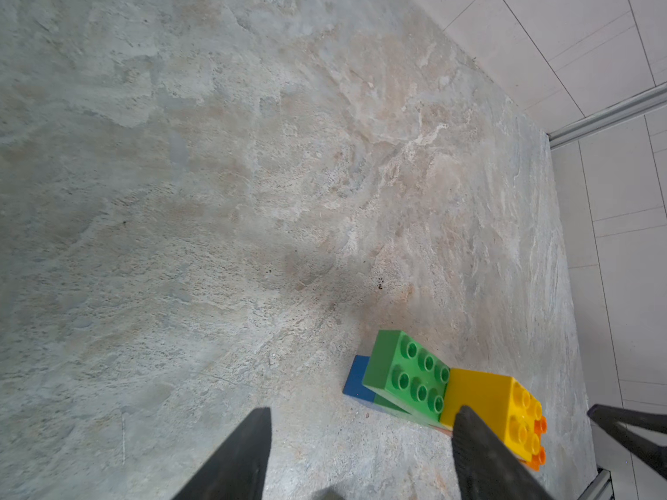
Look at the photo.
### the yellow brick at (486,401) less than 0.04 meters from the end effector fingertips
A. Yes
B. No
B

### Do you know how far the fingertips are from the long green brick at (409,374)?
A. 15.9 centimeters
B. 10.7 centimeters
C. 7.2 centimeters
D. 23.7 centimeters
C

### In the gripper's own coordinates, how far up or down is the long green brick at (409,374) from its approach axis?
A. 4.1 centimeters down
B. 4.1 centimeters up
A

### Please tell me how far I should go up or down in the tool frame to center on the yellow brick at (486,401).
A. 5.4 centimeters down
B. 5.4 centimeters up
A

